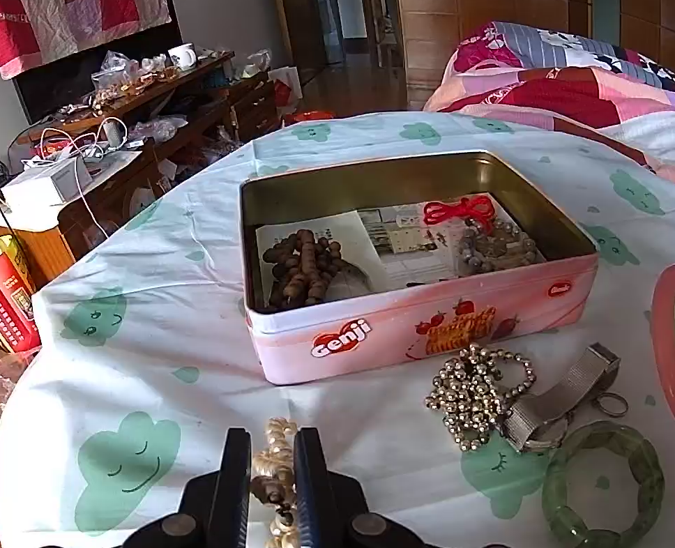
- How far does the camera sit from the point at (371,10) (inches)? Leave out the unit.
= 162.8
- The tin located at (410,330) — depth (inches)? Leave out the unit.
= 8.2
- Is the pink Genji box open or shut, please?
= It is open.
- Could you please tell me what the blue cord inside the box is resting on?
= The cord inside the box is actually red, and it is resting on the printed papers and beads there.
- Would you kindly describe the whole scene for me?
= This is a lived-in room where a white cover with smiling green shapes is spread out in the foreground, holding a container and several pieces of jewellery. A gripper is reaching toward a string of pale beads. Behind, there is a cluttered wooden cabinet on the left and colourful bedding on the right.
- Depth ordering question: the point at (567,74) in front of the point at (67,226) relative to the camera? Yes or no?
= yes
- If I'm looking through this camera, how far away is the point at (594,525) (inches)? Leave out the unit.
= 5.4
